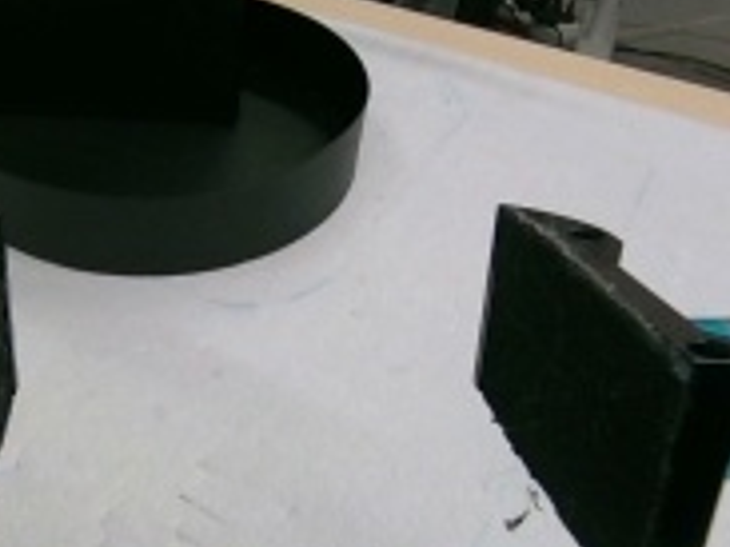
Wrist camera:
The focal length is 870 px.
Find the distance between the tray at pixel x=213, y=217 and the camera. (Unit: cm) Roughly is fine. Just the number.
26
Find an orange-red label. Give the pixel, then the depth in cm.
No orange-red label in view.
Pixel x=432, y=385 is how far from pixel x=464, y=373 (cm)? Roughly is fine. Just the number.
1
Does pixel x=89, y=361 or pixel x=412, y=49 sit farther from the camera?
pixel x=412, y=49
